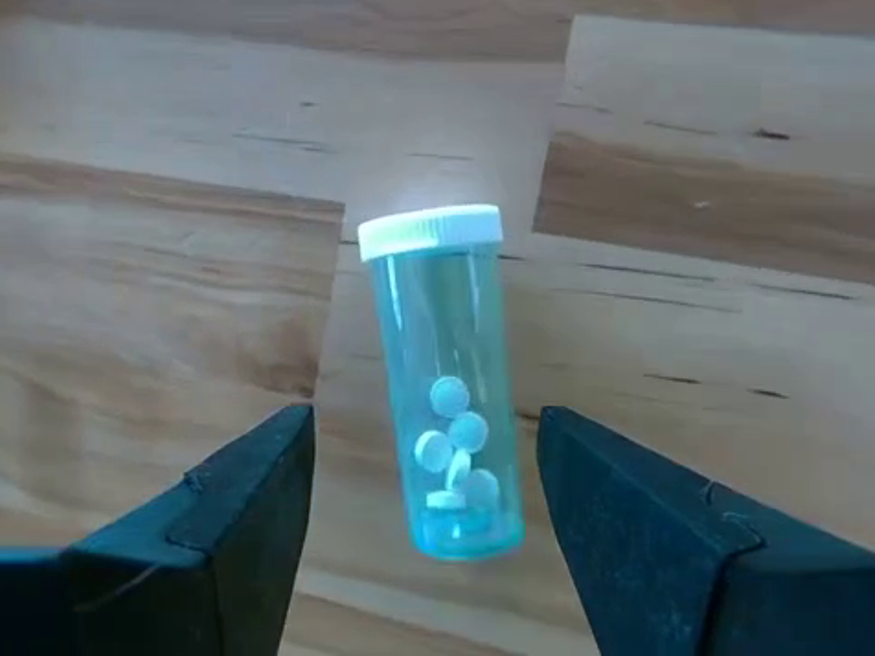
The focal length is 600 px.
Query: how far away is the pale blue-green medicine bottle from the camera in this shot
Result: 109 millimetres
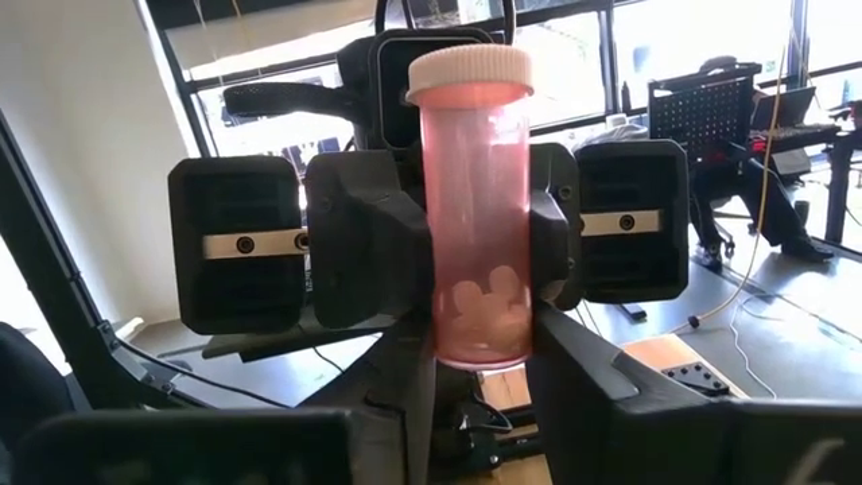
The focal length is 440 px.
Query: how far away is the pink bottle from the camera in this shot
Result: 87 millimetres
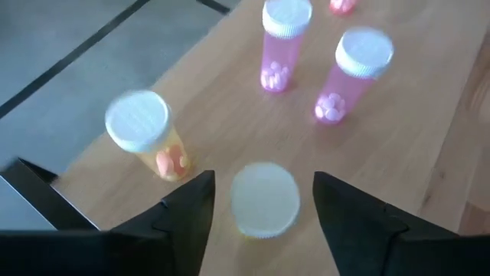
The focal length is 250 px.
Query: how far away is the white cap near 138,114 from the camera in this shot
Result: 106 millimetres
